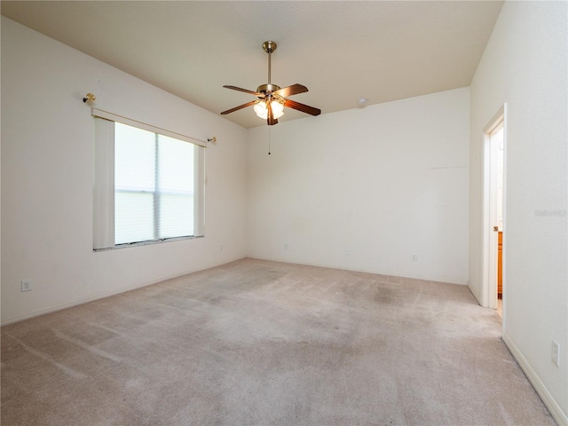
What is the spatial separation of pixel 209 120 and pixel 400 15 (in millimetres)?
3420

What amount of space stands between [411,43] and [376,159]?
6.12 ft

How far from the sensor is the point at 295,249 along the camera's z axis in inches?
198

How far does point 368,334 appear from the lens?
220 centimetres

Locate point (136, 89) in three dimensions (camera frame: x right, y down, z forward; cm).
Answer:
(-208, -174, 338)

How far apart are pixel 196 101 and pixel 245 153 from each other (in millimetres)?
1659

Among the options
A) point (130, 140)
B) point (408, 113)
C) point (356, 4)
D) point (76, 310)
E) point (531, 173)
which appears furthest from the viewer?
point (408, 113)

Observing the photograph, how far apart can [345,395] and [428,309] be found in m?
1.81

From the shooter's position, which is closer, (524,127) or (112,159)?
(524,127)

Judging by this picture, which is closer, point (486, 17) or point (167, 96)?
point (486, 17)

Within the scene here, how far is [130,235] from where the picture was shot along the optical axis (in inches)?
134

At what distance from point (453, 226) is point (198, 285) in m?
3.99

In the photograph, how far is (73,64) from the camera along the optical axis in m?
2.78

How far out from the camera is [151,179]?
3.66 m

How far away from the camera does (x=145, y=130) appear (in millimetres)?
3520

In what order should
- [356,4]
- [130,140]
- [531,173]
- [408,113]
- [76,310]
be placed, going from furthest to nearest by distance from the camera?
[408,113], [130,140], [76,310], [356,4], [531,173]

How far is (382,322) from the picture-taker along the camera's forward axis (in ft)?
7.94

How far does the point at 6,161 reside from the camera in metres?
2.32

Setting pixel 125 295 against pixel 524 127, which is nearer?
pixel 524 127

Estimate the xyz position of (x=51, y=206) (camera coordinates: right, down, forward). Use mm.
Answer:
(-2548, -73, 2629)

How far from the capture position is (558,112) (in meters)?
1.33

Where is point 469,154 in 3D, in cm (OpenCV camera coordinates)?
(277, -87, 358)

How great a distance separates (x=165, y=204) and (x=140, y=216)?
0.45m
